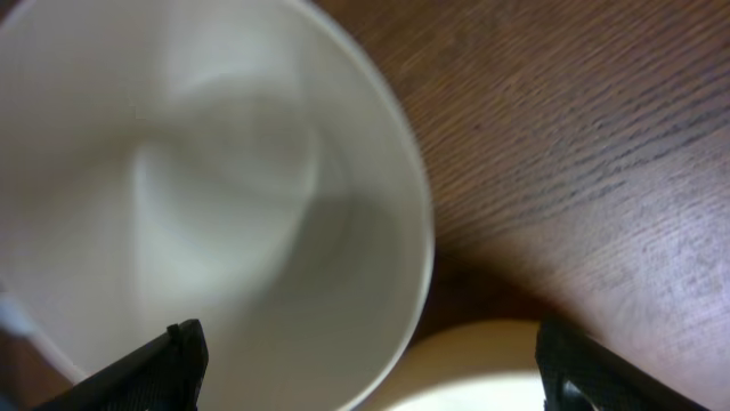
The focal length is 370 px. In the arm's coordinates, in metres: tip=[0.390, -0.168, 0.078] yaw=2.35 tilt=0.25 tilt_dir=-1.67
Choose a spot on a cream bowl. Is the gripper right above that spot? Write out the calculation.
Cream bowl: pixel (207, 194)
Going straight down, the gripper lands at: (391, 239)
Gap right in the image ≈ -0.098 m
Gap up in the image ≈ 0.016 m
Image right, in the arm's axes = (cos(yaw), sin(yaw)) = (cos(2.35), sin(2.35)) = (-0.703, 0.711)
Image up, in the arm's axes = (-sin(yaw), cos(yaw)) = (-0.711, -0.703)
Move = gap right × image right + gap up × image up = -0.098 × (-0.703, 0.711) + 0.016 × (-0.711, -0.703) = (0.058, -0.081) m
New position = tip + move = (0.390, -0.168) + (0.058, -0.081) = (0.448, -0.249) m
Length of the move = √(0.058² + (-0.081)²) = 0.100 m
Lined up (within 0.02 m)? 0.100 ≥ 0.02, so no
